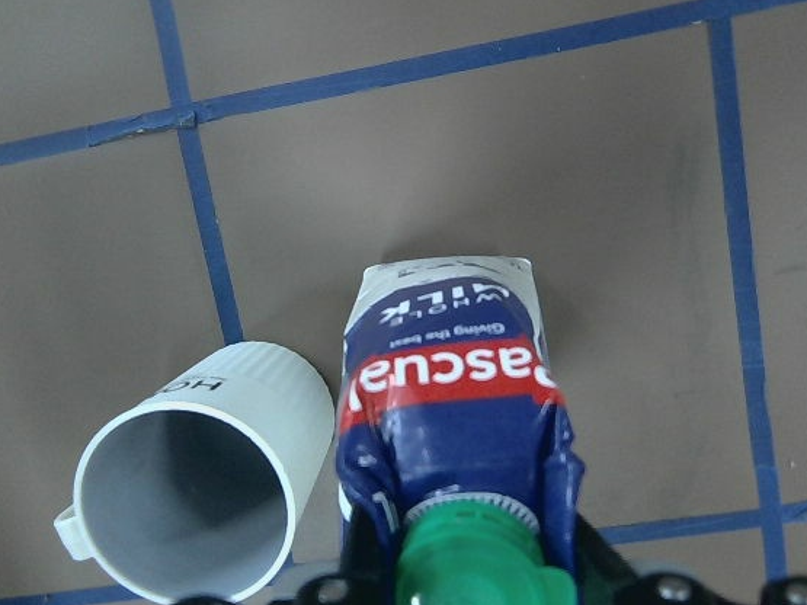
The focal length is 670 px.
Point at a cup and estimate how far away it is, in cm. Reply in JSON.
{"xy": [195, 482], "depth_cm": 32.6}
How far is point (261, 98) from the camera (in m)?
0.311
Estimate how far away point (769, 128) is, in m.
0.295
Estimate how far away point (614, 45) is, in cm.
29.4
